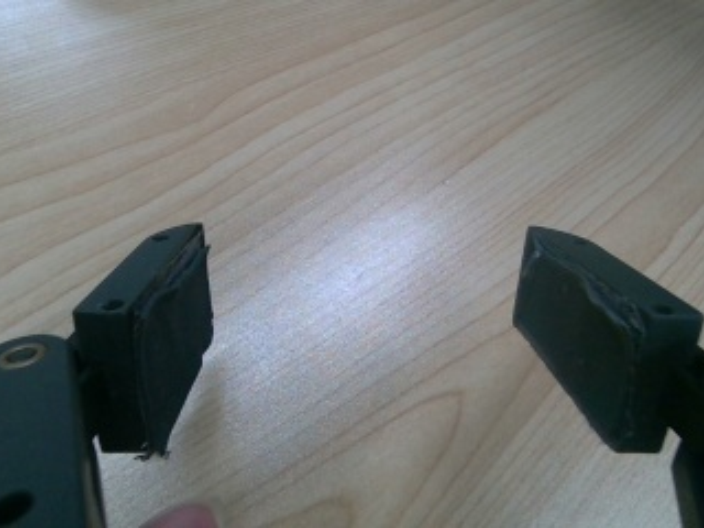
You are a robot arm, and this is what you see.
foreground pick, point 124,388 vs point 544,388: point 124,388
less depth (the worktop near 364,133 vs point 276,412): point 276,412
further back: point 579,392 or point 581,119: point 581,119
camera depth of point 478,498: 0.11m
